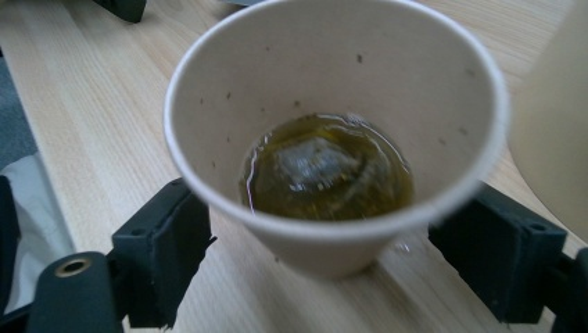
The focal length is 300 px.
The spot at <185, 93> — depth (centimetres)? 7.4 centimetres
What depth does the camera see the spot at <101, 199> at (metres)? 0.150 metres
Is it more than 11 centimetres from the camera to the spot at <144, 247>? no
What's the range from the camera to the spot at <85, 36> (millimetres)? 227 millimetres
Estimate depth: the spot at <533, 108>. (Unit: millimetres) 136 millimetres
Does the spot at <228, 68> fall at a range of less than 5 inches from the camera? yes
